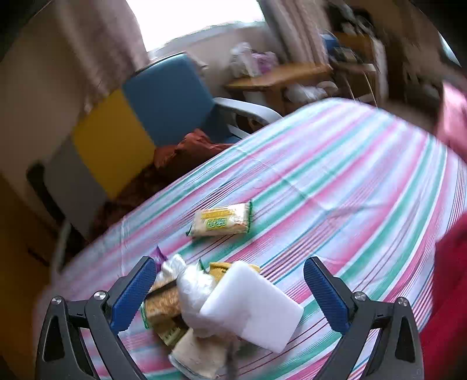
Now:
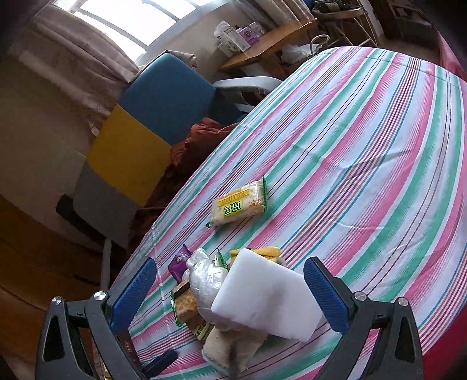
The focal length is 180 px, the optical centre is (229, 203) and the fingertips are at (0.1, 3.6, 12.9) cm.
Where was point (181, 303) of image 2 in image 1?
[153, 305]
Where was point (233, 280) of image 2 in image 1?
[227, 288]
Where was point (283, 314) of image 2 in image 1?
[265, 324]
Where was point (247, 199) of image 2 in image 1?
[233, 218]
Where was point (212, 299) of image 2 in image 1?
[200, 304]
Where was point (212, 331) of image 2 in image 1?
[186, 336]
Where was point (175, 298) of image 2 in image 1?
[147, 299]
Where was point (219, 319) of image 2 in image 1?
[204, 324]
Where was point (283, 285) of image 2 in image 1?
[269, 298]
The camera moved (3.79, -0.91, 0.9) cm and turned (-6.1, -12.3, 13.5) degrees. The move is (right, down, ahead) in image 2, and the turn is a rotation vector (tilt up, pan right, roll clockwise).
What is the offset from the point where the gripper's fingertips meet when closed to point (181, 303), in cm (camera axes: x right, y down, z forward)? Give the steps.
In image 1: (153, 305)
Lens distortion: noticeable, but triangulation still works here
Without the rotation = (153, 305) rotated by (6.1, 12.3, -13.5) degrees = (218, 286)
Disparity in x = 218 − 181 = 37 px
Pixels from centre = 218 − 229 = -11 px
Depth = (focal length × move right − pixels from centre × move ahead) ÷ disparity = (180 × 3.79 − (-11) × 0.9) ÷ 37 = (682.2 − (-9.9)) ÷ 37 = 692.1 ÷ 37 = 18.7 cm
Right of the camera ≈ -5.8 cm
Down from the camera ≈ 12.0 cm
From the fingertips = (right, down, depth) − fingertips = (-5.8, 12.0, 18.7) − (0.1, 3.6, 12.9) = (-5.9, 8.4, 5.8) cm
Between the fingers? no
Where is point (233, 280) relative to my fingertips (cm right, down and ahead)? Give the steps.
In image 1: (227, 288)
Lens distortion: small
Without the rotation = (227, 288) rotated by (6.1, 12.3, -13.5) degrees = (283, 262)
Disparity in x = 283 − 233 = 50 px
Pixels from centre = 283 − 229 = 54 px
Depth = (focal length × move right − pixels from centre × move ahead) ÷ disparity = (180 × 3.79 − 54 × 0.9) ÷ 50 = (682.2 − 48.6) ÷ 50 = 633.6 ÷ 50 = 12.7 cm
Right of the camera ≈ 0.3 cm
Down from the camera ≈ 5.7 cm
From the fingertips = (right, down, depth) − fingertips = (0.3, 5.7, 12.7) − (0.1, 3.6, 12.9) = (0.2, 2.1, -0.2) cm
Between the fingers? no
